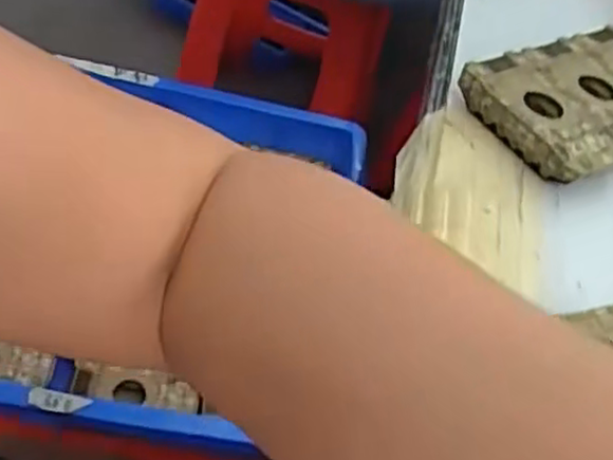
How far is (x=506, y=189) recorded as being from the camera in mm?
429

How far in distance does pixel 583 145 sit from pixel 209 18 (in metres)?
1.106

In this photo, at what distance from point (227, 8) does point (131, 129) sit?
1187 mm

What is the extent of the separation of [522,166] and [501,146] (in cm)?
1.8

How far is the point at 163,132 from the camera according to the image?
0.239m

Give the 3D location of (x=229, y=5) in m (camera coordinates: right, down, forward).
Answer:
(-0.137, -0.400, 1.329)

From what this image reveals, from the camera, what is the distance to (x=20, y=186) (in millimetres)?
185

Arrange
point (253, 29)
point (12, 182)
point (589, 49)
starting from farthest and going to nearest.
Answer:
point (253, 29)
point (589, 49)
point (12, 182)

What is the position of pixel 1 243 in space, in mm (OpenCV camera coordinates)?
(-79, 4, 194)

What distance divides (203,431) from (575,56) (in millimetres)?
357

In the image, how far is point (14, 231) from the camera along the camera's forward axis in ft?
0.634

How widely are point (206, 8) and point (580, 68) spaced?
1.039m

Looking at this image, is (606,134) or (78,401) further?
(78,401)

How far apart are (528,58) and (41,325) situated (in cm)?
35.4

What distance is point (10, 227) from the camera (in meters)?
0.192

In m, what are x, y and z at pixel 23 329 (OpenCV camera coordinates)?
(-0.083, 0.029, 0.223)

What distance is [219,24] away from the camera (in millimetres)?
1422

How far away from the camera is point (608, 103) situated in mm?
459

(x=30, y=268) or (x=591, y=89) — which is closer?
(x=30, y=268)

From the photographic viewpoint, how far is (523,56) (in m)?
0.469

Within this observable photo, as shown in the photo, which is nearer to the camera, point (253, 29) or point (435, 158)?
point (435, 158)

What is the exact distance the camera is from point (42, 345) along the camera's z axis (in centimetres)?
23.6

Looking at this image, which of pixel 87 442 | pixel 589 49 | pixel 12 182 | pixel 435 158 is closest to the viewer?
pixel 12 182
